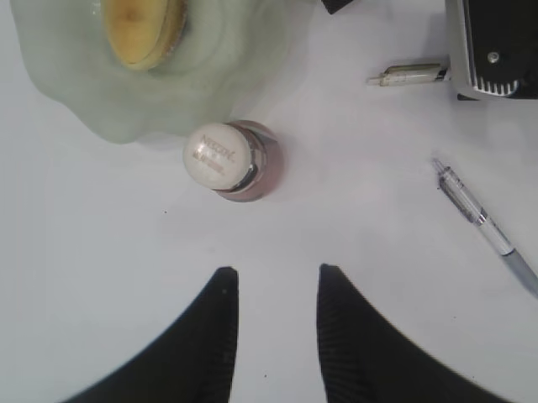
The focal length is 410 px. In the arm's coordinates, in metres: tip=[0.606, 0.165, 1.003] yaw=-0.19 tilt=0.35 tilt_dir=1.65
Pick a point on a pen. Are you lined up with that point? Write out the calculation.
Pen: pixel (450, 184)
Spot straight below the gripper: (299, 216)
Gap right in the picture ≈ 0.123 m
Gap up in the picture ≈ 0.030 m
Picture right, in the arm's axes = (cos(yaw), sin(yaw)) = (cos(-0.19), sin(-0.19)) = (0.982, -0.189)
Picture up, in the arm's axes = (-sin(yaw), cos(yaw)) = (0.189, 0.982)
Move = gap right × picture right + gap up × picture up = 0.123 × (0.982, -0.189) + 0.030 × (0.189, 0.982) = (0.126, 0.006) m
Goal = tip + move = (0.606, 0.165) + (0.126, 0.006) = (0.732, 0.171) m
Length of the move = √(0.126² + 0.006²) = 0.126 m
Lined up (within 0.02 m)? 0.126 ≥ 0.02, so no
